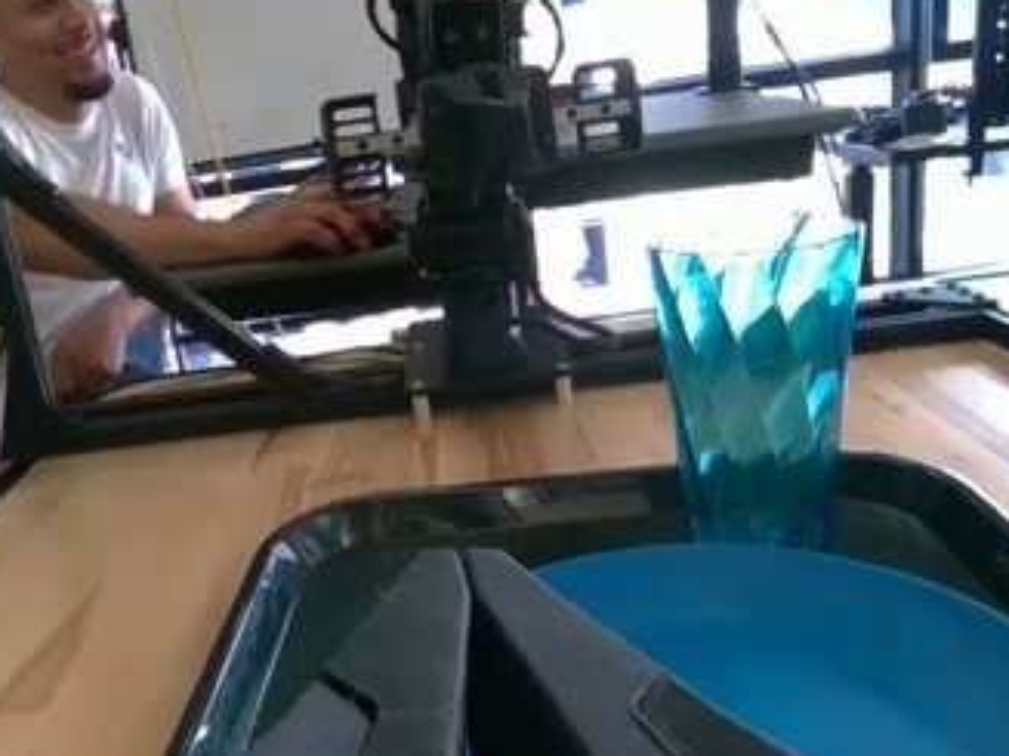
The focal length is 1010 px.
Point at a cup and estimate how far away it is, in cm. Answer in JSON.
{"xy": [757, 291], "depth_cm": 43.9}
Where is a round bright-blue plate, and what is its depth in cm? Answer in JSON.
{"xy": [859, 661], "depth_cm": 38.5}
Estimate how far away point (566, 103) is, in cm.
60.6
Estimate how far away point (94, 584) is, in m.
0.561
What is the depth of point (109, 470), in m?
0.737
